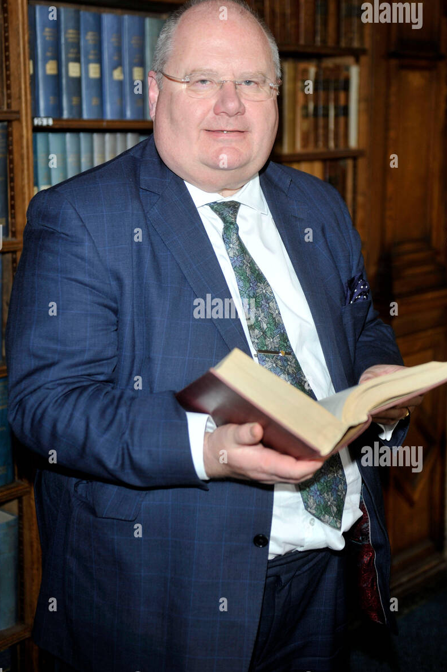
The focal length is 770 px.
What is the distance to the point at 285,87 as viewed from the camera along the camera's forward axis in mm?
2578

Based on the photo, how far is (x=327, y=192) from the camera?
182 cm

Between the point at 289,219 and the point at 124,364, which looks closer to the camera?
the point at 124,364

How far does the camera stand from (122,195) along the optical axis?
1.42 metres

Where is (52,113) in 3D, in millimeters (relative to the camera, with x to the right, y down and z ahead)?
(-463, -602, 2078)

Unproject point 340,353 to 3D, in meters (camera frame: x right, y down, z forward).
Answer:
(0.24, 0.04, 1.60)

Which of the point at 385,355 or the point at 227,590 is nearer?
the point at 227,590

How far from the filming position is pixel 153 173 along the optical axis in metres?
1.48

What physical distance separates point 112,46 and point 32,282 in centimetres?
112

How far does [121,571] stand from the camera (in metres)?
1.39

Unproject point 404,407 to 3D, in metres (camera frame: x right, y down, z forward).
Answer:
(0.36, 0.14, 1.52)

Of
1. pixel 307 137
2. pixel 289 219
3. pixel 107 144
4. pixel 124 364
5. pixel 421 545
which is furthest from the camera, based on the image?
pixel 421 545

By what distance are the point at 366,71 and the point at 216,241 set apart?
5.17 ft

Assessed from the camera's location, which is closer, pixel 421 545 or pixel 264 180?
pixel 264 180

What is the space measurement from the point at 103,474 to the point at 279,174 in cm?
83

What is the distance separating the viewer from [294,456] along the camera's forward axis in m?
1.15

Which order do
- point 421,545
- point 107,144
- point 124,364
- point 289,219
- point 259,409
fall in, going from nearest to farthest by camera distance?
point 259,409, point 124,364, point 289,219, point 107,144, point 421,545

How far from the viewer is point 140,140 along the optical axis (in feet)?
7.71

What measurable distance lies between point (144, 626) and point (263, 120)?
977mm

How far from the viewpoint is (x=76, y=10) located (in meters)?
2.07

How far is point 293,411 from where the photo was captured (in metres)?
1.10

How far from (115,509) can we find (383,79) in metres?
2.06

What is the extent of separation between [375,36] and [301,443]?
2.12 meters
